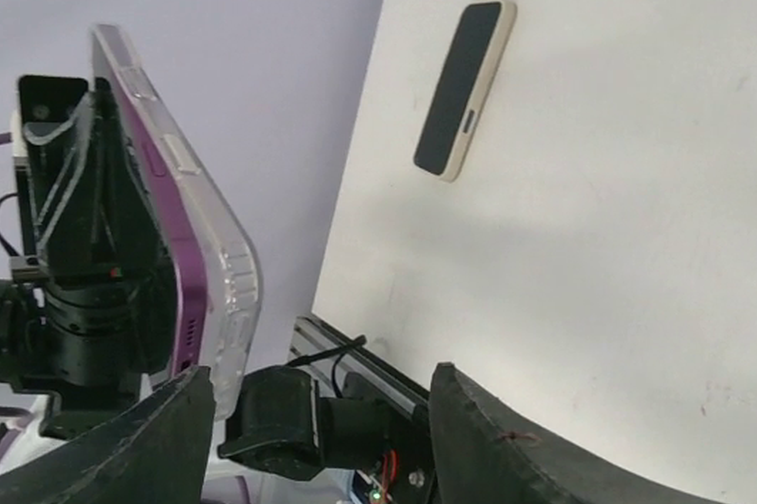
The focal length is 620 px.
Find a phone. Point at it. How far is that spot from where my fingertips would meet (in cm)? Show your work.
Where the fingertips would meet: pixel (323, 377), depth ≈ 14.9 cm
Phone: pixel (485, 23), depth ≈ 50.5 cm
Forward = object depth - fingertip depth = 50.5 - 14.9 = 35.6 cm
Right of the fingertips ≈ 13.1 cm
Down from the fingertips ≈ -24.9 cm
Total distance = √(forward² + right² + down²) = √(35.6² + 13.1² + (-24.9)²) = 45.4 cm
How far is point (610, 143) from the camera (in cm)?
36.9
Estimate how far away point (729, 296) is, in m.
0.284
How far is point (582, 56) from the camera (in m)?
0.406
